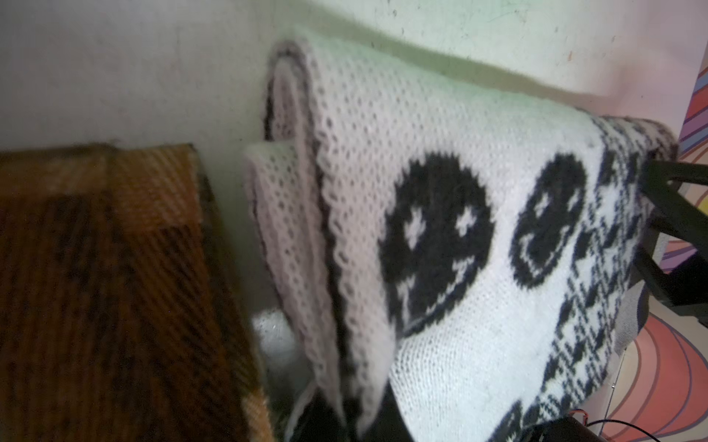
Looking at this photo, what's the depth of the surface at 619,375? 18.4 inches.
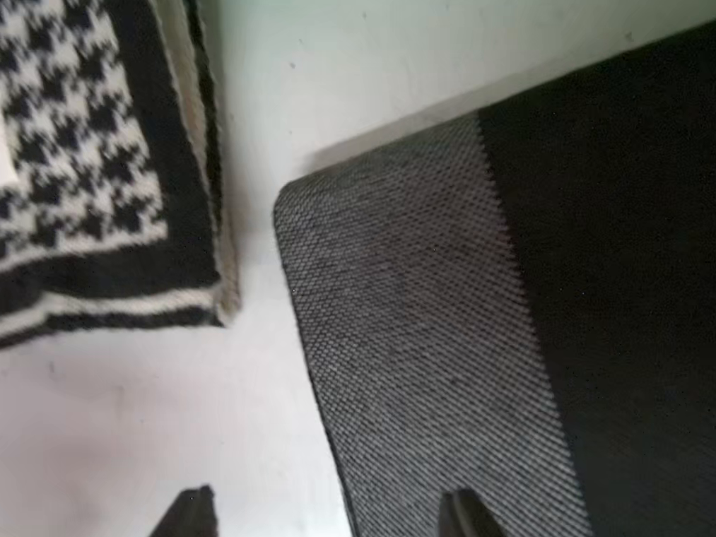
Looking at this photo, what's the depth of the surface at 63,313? 7.8 inches.
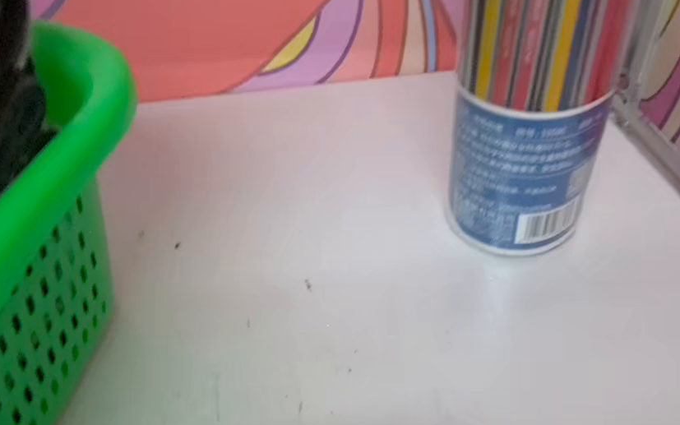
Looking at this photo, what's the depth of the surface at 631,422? 7.8 inches.
